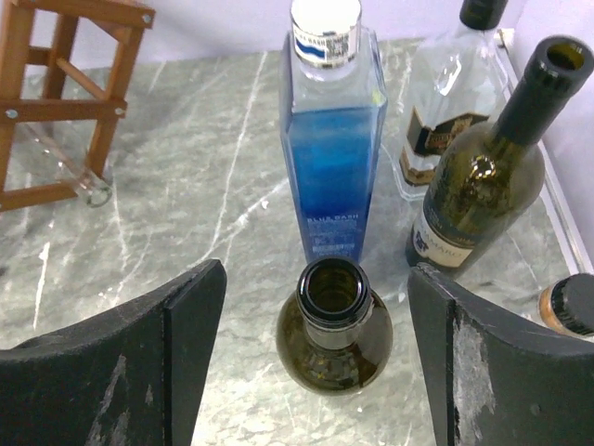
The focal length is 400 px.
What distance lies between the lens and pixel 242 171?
519 millimetres

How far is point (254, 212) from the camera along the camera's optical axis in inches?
19.46

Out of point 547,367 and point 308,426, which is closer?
point 547,367

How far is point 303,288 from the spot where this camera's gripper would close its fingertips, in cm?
0.9

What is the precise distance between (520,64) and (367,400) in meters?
0.53

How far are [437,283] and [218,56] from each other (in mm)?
579

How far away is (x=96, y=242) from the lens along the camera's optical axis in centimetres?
49.6

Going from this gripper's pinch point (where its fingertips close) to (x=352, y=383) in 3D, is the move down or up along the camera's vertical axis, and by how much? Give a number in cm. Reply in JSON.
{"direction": "down", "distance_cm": 7.6}

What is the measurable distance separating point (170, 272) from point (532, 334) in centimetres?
44.2

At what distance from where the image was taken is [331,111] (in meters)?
0.21

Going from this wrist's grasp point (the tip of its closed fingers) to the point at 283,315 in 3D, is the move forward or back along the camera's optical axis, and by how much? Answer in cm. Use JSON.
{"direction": "forward", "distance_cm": 10.6}

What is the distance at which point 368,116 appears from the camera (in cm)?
22.0

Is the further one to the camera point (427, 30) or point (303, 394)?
point (427, 30)

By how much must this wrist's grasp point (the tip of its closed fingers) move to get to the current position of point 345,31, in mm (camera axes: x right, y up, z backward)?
(15, 107, -35)

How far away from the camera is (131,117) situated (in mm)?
568

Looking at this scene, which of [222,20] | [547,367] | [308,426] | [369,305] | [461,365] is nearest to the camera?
[547,367]

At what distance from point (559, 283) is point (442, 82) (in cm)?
19.4

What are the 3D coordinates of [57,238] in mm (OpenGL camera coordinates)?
(-284, -18, -503)

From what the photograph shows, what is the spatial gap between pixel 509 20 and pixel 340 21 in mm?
538

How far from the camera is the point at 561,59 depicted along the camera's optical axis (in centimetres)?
19.5

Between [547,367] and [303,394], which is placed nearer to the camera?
[547,367]

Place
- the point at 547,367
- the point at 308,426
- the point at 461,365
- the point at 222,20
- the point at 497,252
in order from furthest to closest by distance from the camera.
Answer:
the point at 222,20 → the point at 497,252 → the point at 308,426 → the point at 461,365 → the point at 547,367

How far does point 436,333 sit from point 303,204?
0.664ft

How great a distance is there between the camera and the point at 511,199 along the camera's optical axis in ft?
0.87

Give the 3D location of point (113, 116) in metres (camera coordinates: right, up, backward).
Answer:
(-0.204, 0.119, -0.466)

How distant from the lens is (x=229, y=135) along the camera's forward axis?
543mm

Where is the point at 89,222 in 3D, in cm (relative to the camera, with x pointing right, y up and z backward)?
(-24.9, 0.1, -50.7)
